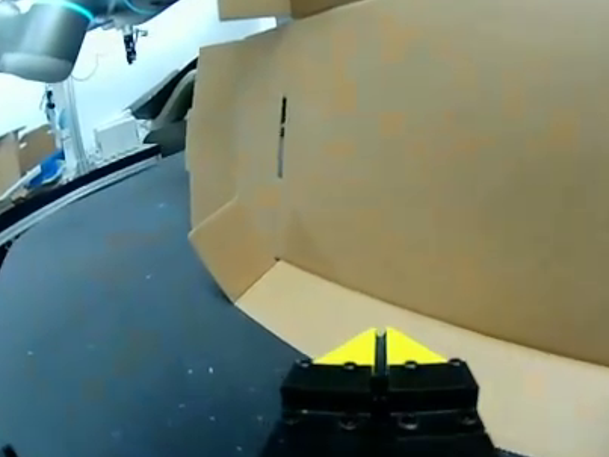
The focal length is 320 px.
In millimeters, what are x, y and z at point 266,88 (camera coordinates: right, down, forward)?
(-24, -76, 164)

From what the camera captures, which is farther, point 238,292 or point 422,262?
point 238,292

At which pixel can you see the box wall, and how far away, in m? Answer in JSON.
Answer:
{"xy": [508, 155], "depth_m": 0.085}

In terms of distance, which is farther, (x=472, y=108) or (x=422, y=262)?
(x=422, y=262)

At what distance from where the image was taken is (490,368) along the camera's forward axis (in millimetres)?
92

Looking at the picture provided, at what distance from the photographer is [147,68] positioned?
2459 mm

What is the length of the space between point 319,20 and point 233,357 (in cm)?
16.2

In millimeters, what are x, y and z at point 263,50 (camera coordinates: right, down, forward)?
(-28, -100, 162)

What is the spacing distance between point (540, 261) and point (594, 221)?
2.4cm

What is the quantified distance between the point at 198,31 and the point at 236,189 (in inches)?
130.66

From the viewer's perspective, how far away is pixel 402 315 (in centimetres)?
12.9

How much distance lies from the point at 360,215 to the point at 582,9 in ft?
0.398

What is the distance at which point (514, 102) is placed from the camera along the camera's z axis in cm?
7.9

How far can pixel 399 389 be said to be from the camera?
70mm

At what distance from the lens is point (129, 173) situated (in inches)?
43.51

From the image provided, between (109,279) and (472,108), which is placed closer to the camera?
(472,108)

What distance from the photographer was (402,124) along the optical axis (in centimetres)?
11.3

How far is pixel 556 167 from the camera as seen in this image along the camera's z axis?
7.3cm
